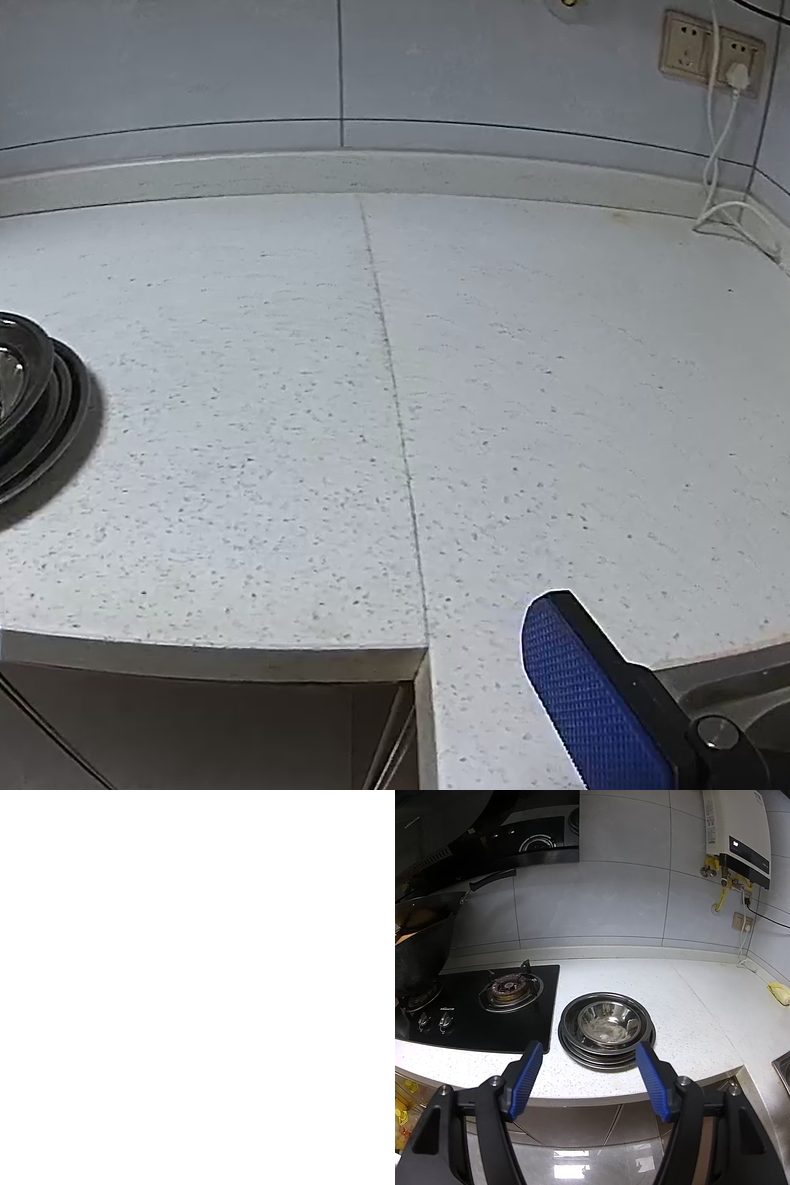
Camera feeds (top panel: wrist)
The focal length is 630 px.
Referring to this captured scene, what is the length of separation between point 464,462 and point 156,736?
0.31 metres

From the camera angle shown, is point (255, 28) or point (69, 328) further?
point (255, 28)

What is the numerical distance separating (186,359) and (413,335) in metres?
0.17

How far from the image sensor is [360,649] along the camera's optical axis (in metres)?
0.28

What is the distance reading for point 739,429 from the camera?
0.43 m

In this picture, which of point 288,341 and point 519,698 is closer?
point 519,698

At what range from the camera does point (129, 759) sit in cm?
45.3

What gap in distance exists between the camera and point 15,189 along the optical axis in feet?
1.98

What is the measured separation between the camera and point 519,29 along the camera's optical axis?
1.937ft

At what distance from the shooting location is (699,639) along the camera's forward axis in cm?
29.3

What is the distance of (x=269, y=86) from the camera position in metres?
0.60

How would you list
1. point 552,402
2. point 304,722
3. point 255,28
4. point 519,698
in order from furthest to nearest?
point 255,28, point 552,402, point 304,722, point 519,698

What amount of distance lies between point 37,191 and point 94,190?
0.233 ft

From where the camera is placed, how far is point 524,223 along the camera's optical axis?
2.152 feet

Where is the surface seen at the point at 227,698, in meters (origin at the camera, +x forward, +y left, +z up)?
(0.329, 0.093, -0.181)

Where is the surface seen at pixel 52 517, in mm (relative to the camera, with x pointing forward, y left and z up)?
(311, 193, -70)

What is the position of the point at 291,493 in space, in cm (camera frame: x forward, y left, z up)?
(34.5, 5.8, -5.6)

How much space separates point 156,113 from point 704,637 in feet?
2.23

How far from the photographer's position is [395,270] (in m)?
0.55

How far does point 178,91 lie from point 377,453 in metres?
0.47

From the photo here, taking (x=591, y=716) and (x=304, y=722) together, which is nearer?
(x=591, y=716)

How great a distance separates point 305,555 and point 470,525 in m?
0.09

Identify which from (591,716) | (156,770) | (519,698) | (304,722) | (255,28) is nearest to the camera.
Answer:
(591,716)
